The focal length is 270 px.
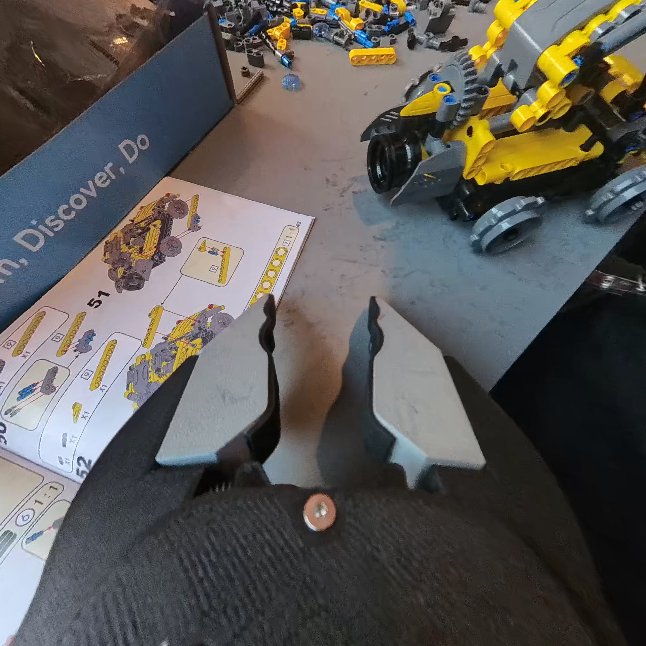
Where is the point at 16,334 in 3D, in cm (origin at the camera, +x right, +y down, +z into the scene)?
(-16.2, 0.6, 14.3)

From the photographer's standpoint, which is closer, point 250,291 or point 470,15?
point 250,291

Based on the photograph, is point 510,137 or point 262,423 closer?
point 262,423

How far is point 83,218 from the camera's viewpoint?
157 millimetres

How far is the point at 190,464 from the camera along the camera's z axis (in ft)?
0.20

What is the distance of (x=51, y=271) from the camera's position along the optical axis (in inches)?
6.11

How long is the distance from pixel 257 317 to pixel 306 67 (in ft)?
0.82

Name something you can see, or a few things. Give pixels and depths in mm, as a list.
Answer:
- grey tabletop (349, 168): 197 mm
- open white instruction booklet (168, 297): 159 mm
- dark blue cardboard box wall (105, 164): 153 mm

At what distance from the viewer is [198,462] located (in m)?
0.06

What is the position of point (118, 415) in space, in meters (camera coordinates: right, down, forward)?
(-0.097, 0.044, 0.129)

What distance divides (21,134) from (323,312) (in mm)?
181

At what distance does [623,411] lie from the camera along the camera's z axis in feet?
0.43

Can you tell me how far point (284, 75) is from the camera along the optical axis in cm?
23.0

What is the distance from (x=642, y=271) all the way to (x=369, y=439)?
22.5cm

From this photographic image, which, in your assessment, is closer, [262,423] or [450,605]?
[450,605]

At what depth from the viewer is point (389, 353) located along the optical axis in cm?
9.3

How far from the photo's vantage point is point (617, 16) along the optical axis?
4.15 inches

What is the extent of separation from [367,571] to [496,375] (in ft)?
0.45
